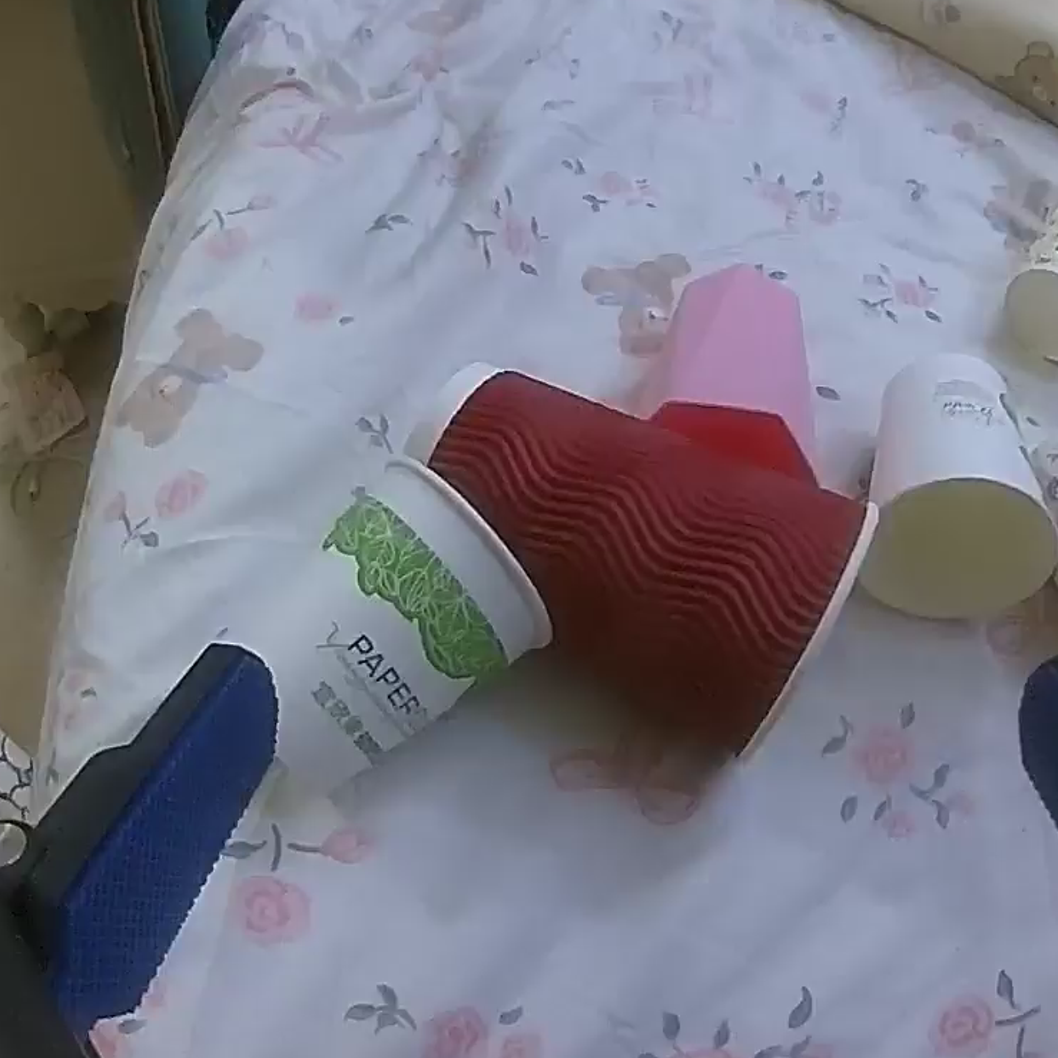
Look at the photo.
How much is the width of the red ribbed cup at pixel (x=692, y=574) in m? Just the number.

0.071

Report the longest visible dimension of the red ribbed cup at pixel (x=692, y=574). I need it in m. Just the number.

0.100

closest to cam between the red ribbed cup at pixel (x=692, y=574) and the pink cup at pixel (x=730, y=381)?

red ribbed cup

